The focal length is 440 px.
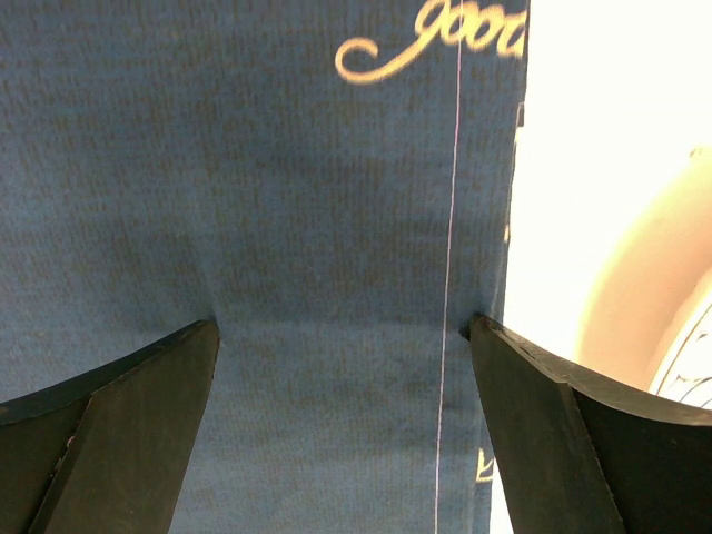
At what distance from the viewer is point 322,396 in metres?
0.168

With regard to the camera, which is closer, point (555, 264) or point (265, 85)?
point (265, 85)

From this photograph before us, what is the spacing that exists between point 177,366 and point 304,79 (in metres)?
0.084

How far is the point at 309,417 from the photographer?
172mm

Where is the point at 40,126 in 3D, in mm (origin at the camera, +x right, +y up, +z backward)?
(-90, 41, -123)

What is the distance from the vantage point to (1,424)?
65mm

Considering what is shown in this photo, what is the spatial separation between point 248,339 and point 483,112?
107 millimetres

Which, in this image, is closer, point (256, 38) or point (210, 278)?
point (256, 38)

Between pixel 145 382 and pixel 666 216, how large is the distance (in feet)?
0.528

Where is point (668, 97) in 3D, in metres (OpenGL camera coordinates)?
(0.091, 0.051, -0.127)

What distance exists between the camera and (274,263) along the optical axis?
14.5cm

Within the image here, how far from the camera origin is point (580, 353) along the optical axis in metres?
0.163

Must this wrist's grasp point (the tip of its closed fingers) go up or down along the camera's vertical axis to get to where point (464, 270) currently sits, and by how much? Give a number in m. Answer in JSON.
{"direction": "up", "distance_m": 0.019}

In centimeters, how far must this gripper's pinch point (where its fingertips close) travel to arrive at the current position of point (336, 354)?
1.6

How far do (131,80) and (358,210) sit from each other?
0.239ft

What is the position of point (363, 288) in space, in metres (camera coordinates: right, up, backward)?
(0.002, -0.006, -0.150)

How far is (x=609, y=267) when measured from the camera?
0.149 m

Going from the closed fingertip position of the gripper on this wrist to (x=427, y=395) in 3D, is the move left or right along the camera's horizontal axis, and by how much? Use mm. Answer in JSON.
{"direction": "right", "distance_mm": 32}

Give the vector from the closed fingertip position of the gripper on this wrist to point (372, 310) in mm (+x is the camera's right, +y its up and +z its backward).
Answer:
(10, 5, -4)

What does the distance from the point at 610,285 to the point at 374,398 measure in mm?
94

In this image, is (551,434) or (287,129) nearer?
(551,434)

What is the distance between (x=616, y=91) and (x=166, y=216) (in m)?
0.140

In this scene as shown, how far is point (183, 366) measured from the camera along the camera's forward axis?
119mm

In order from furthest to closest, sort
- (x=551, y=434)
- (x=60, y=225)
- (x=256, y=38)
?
(x=60, y=225) > (x=256, y=38) > (x=551, y=434)

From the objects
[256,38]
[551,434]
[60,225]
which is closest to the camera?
[551,434]

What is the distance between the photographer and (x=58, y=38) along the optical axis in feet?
0.374

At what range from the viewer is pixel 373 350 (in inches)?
6.30
